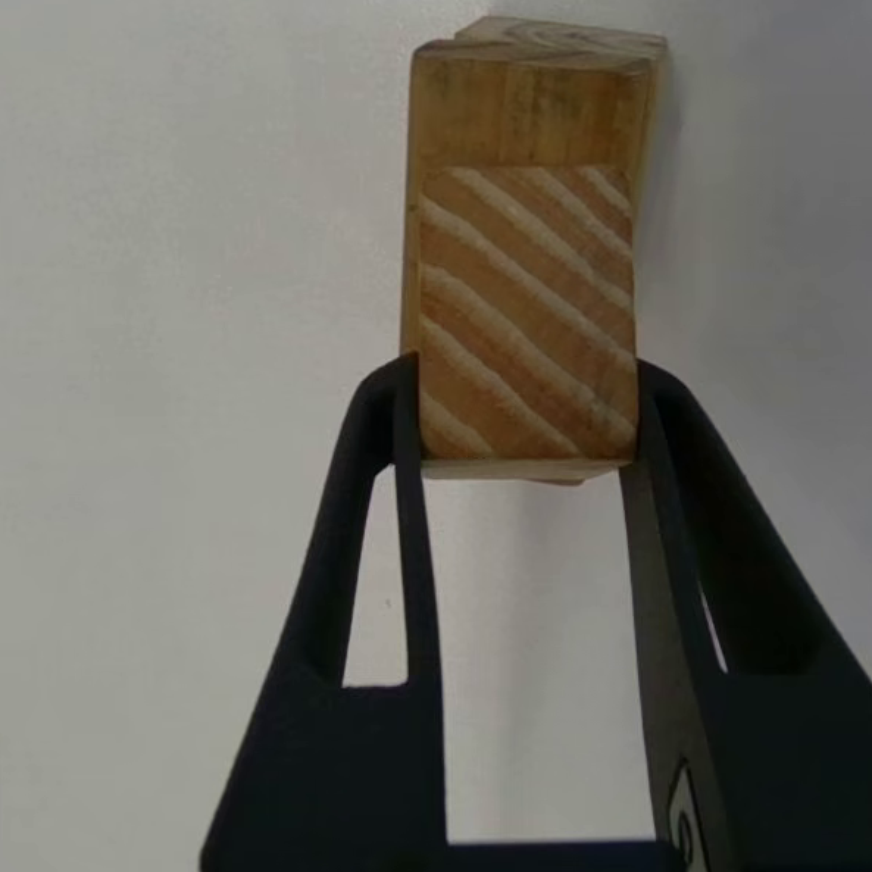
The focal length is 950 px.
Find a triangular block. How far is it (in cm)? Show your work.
Location: (525, 315)
Edges: (405, 242), (633, 259)
Apparent size = sqrt((633 - 405)^2 + (259 - 242)^2) = 229 px
Actual size ≈ 2.6 cm
Distance = focal length * actual size / apparent size = 950 * 2.6 / 229 = 10.8 cm
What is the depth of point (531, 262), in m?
0.11
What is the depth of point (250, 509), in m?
0.21
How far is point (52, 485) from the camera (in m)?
0.22
